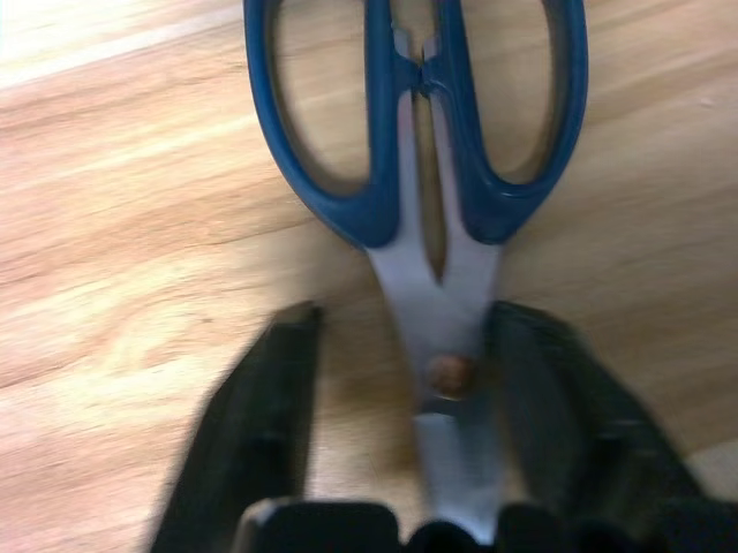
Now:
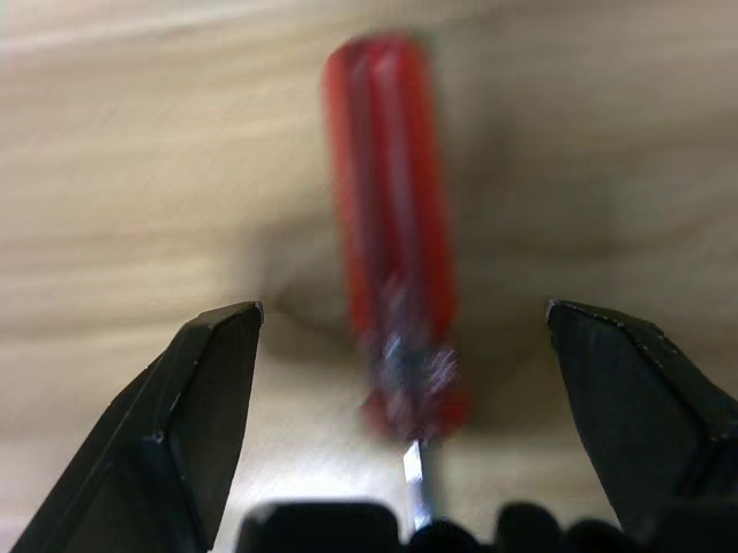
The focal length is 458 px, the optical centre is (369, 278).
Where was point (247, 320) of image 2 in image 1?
on the gripper
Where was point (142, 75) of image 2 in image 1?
out of view
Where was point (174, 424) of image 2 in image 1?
on the gripper
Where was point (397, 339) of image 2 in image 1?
moved
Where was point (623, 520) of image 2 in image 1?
on the gripper
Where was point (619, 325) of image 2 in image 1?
on the gripper
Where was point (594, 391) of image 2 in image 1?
on the gripper
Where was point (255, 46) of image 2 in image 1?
out of view
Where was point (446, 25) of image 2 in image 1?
out of view
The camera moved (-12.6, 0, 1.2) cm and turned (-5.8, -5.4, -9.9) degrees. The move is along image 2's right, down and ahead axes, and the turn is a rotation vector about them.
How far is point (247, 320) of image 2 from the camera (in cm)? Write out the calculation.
Same point in image 1: it moves with the camera, so can't triangulate
Estimated depth ≈ 9.3 cm
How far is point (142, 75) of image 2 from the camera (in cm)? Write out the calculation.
Same point in image 1: out of view, so can't triangulate
Estimated depth ≈ 11.7 cm
